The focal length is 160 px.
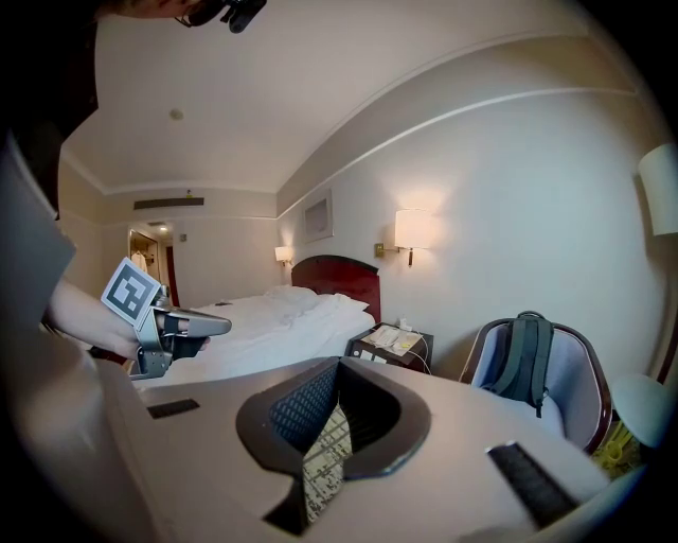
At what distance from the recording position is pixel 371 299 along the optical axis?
5.139ft

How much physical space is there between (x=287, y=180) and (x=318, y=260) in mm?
1936

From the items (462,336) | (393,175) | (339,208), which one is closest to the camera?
(462,336)

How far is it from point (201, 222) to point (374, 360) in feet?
11.87

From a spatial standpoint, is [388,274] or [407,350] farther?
[388,274]

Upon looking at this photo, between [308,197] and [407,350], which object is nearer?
[407,350]

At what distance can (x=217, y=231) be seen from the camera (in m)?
2.66

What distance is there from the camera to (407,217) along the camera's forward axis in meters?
0.98

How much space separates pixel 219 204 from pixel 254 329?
2.97 metres

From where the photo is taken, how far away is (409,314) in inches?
50.41

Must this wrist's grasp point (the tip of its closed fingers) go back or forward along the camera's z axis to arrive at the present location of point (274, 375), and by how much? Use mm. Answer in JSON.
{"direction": "back", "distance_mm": 28}

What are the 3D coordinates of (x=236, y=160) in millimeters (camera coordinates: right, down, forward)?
(-1662, -1868, 2008)

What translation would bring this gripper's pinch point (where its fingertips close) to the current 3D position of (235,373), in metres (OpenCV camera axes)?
(-0.559, 0.489, 0.598)

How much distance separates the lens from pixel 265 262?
10.694ft

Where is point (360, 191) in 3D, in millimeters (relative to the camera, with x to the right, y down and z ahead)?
(226, -864, 1525)

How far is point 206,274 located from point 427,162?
3665mm

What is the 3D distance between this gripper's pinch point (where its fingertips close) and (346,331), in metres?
1.21

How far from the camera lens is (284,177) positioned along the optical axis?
2785 mm

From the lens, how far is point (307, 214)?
2.34 meters

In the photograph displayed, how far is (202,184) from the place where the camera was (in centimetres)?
232.9

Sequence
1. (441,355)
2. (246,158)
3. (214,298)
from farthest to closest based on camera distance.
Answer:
(214,298)
(246,158)
(441,355)

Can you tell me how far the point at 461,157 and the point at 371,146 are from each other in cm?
88.5

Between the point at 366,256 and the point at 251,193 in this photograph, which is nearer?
the point at 366,256

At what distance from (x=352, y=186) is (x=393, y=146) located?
0.58 meters

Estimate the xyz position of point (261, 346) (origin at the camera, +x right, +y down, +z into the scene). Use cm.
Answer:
(-48.4, 44.3, 89.0)

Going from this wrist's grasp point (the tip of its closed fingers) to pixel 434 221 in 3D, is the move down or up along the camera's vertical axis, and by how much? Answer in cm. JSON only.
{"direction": "up", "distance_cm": 45.1}

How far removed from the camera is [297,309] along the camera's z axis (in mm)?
1562
